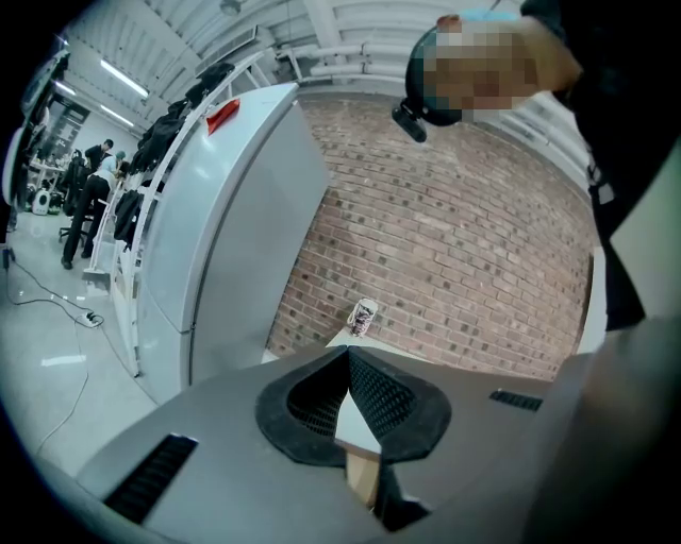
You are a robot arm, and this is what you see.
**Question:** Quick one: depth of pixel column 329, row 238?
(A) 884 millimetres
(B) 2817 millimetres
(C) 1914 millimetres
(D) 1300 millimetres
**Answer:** A

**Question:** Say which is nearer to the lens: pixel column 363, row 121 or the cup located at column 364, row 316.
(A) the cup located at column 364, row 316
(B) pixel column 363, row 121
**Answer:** A

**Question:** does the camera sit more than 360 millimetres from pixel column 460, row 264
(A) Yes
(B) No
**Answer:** A

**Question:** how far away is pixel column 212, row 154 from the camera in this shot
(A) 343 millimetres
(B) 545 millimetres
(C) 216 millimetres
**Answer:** A

